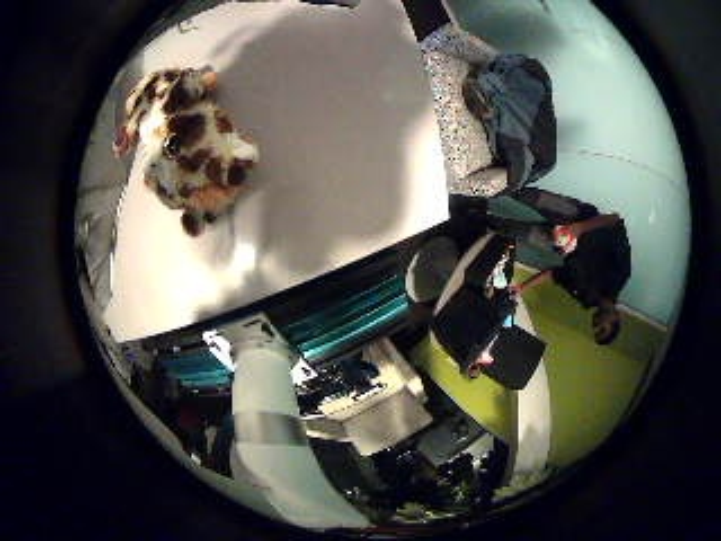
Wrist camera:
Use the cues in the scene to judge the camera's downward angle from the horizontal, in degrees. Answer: 56 degrees
